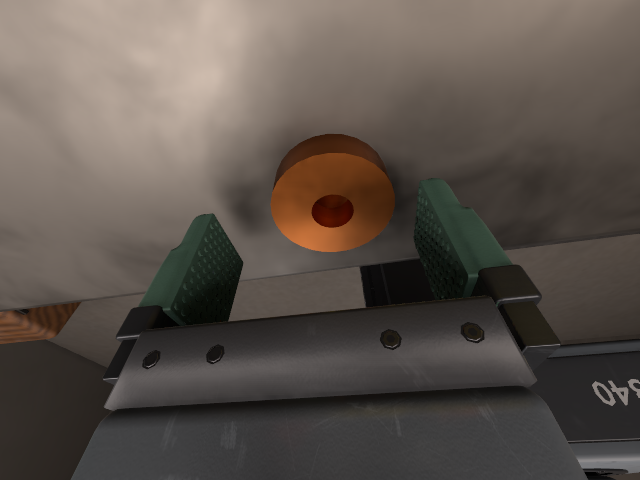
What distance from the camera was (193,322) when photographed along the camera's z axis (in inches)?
3.88

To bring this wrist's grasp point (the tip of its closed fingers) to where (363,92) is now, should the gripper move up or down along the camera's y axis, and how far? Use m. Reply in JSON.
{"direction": "up", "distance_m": 0.052}

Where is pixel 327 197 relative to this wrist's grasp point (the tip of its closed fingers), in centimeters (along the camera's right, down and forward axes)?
(0.4, -1.6, 0.4)

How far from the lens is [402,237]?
0.161m

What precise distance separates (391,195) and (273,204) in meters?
0.054

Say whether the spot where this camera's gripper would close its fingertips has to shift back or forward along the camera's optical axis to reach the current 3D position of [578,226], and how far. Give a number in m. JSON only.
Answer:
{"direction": "forward", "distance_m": 0.025}

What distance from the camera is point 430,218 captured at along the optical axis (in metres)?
0.104

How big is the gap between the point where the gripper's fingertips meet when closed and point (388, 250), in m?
0.061

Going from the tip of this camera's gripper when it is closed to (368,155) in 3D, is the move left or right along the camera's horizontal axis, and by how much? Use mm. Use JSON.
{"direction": "right", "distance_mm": 21}

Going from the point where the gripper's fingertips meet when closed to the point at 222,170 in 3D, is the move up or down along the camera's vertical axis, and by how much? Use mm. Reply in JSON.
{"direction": "up", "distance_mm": 28}

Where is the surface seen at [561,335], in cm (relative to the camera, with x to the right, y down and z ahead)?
(190.6, 75.4, 204.8)

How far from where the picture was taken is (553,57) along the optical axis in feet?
0.314

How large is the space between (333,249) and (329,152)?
0.056m

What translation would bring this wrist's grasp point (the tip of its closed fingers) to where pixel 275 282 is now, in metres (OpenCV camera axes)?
(-0.258, 0.254, 1.378)

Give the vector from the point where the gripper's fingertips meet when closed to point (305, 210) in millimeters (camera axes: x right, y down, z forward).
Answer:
(-6, -7, -10)

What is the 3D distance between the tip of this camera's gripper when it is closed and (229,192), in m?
0.051

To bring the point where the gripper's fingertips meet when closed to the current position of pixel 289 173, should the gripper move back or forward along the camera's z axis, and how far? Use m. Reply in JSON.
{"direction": "back", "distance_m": 0.023}

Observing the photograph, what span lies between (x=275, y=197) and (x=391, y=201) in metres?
0.053

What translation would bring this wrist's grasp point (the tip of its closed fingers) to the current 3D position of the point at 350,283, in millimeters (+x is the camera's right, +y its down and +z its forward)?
(180, 262, 1393)

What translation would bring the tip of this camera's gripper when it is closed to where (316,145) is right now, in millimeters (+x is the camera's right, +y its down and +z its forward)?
(-1, -33, -22)
